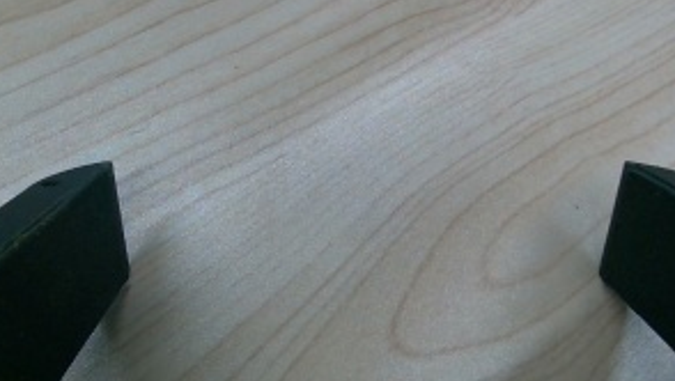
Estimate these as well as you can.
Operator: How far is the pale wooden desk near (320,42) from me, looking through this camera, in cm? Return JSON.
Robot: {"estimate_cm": 13.8}
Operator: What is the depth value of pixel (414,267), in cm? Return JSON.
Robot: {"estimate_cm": 11.3}
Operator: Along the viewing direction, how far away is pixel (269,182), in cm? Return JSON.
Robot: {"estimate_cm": 12.0}
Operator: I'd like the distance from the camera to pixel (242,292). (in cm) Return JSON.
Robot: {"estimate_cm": 10.9}
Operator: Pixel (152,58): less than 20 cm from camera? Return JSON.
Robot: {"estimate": true}
